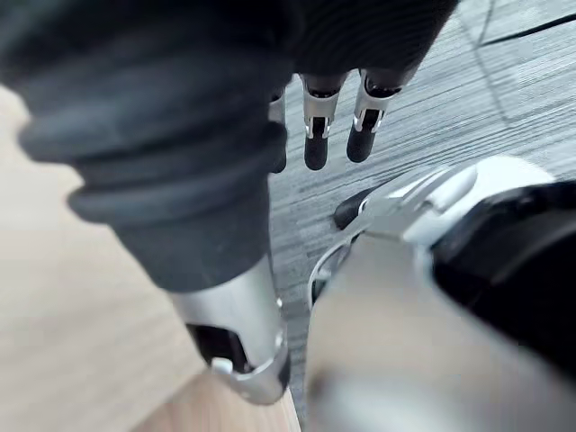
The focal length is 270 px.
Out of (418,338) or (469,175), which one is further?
(469,175)

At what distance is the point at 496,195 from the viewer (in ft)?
0.346

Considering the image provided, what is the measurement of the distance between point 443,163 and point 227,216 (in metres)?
0.617

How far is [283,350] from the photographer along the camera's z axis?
0.257 feet

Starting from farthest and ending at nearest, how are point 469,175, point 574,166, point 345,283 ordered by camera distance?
point 574,166 → point 469,175 → point 345,283

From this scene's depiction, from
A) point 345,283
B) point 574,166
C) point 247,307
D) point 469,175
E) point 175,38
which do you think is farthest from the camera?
point 574,166

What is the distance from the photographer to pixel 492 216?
0.100m

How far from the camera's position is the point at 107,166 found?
0.043m

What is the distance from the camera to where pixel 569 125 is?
51.1cm

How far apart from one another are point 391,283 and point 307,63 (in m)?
0.076

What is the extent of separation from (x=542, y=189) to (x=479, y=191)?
0.089 feet

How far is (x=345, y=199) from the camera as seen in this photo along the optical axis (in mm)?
586

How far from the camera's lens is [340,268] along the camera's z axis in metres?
0.119

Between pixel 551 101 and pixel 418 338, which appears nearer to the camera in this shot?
pixel 418 338

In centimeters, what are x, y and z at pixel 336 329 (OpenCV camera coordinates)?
(1.9, 3.5, 9.4)

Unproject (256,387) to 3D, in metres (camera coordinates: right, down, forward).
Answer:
(-0.007, 0.044, 0.075)

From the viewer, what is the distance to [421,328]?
0.263 feet

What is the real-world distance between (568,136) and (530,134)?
0.225ft

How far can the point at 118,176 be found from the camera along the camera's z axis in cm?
4.4

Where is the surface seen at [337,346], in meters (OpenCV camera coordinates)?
(0.019, 0.039, 0.089)

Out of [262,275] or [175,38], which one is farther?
[262,275]

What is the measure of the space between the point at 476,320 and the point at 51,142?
0.105 meters

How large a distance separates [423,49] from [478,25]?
69.7 centimetres
